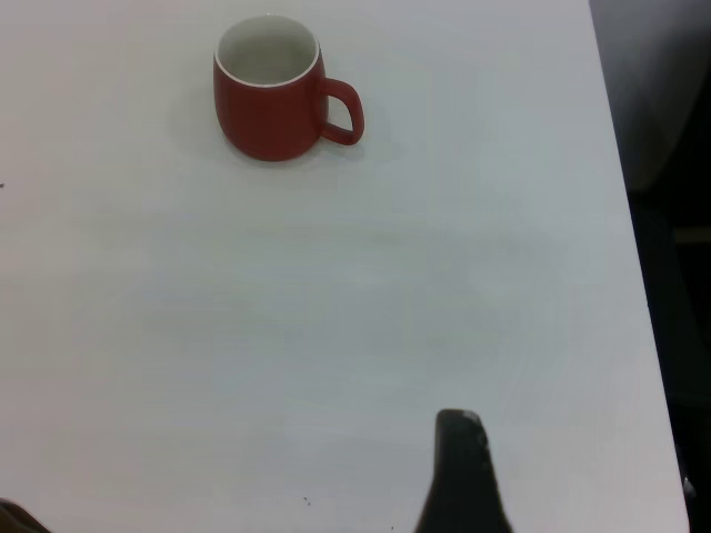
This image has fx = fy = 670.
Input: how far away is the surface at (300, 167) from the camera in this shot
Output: From where the picture was taken, the surface at (300, 167) is about 59cm away.
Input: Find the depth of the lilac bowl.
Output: There isn't a lilac bowl in this view.
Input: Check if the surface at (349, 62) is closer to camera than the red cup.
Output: no
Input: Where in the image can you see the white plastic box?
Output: I can't see the white plastic box here.
